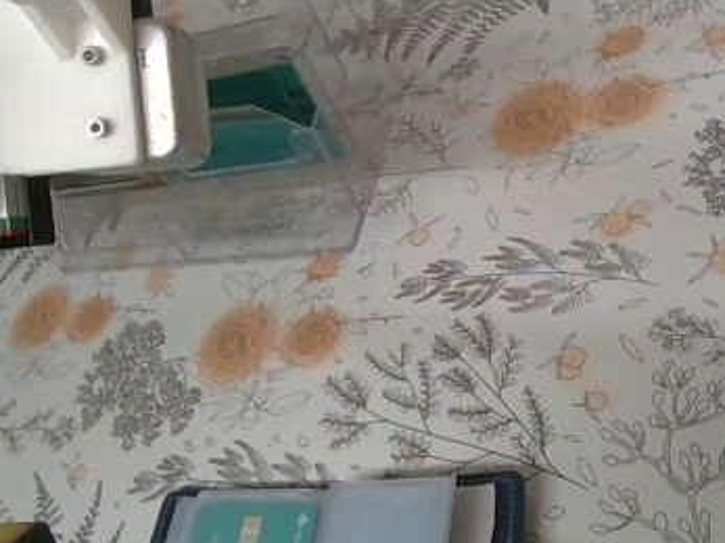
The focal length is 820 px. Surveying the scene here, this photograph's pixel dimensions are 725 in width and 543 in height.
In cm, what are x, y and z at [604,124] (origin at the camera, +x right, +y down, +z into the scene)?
(10.7, -6.5, 34.9)

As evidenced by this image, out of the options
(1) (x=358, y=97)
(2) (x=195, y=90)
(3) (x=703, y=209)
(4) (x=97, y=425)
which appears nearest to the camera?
(2) (x=195, y=90)

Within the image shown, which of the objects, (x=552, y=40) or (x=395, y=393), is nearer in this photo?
(x=395, y=393)

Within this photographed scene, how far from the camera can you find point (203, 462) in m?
0.355

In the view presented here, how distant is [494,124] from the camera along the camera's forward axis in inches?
15.05

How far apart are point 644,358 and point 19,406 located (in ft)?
1.033

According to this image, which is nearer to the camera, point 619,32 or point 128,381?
point 619,32

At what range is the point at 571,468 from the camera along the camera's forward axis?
10.76 inches

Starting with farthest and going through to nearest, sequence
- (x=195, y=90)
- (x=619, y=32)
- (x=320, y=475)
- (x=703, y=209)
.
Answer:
(x=619, y=32) → (x=320, y=475) → (x=703, y=209) → (x=195, y=90)

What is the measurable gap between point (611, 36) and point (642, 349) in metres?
0.169

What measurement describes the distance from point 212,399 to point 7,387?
0.142 m

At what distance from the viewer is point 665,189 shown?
31.5cm

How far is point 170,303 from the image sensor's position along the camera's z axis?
16.72 inches

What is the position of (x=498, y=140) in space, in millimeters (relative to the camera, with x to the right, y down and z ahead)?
(64, -61, 375)

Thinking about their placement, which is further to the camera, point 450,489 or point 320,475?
point 320,475

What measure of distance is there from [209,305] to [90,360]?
71 millimetres

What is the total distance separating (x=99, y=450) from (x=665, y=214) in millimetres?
272

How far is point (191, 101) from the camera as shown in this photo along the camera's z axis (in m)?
0.244

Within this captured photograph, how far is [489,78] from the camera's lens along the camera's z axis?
401mm

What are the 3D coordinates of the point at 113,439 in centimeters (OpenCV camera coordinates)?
(-11.2, 7.7, 39.0)

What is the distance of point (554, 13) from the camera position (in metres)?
0.406

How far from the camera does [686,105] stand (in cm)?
33.2

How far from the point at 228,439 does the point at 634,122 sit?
0.220 meters
